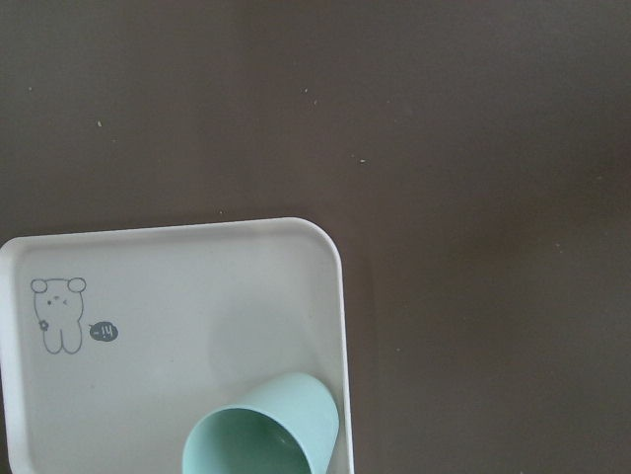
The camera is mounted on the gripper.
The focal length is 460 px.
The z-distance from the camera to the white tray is 360 mm.
